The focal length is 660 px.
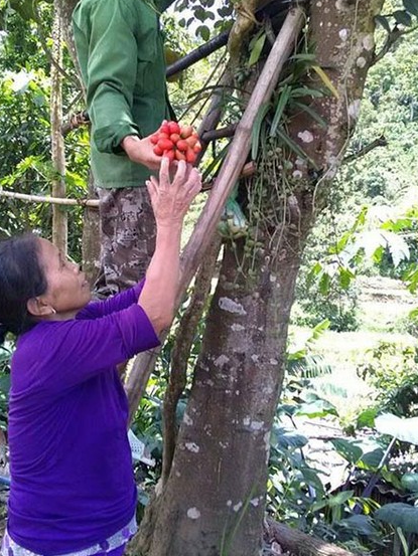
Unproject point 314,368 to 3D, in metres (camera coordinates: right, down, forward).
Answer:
(0.81, 0.69, 5.11)

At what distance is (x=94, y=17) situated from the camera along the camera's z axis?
144 cm

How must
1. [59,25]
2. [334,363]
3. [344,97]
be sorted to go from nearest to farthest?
[344,97] → [59,25] → [334,363]

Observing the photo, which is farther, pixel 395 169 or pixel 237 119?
pixel 395 169

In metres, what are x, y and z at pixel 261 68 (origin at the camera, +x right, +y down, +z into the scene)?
(0.13, -0.51, 1.57)

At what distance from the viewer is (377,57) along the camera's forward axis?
155 cm

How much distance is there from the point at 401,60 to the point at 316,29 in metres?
23.1

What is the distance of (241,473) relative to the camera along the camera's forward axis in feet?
5.49

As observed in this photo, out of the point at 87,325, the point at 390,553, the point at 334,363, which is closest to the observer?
the point at 87,325

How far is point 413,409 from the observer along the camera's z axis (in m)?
5.09

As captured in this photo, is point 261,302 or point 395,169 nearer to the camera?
point 261,302

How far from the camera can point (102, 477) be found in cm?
127

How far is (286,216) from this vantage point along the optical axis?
157 cm

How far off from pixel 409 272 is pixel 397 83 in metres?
21.8

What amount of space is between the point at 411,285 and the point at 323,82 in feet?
10.6

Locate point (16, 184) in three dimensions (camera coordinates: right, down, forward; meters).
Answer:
(-1.50, -0.73, 5.08)

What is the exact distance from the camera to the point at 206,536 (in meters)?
1.68

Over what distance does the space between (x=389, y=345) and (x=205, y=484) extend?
4.30 meters

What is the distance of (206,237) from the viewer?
139 cm

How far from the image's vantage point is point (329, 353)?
10.7m

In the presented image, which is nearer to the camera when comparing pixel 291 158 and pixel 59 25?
pixel 291 158

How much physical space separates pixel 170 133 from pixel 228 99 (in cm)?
48

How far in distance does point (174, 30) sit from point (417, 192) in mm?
2175
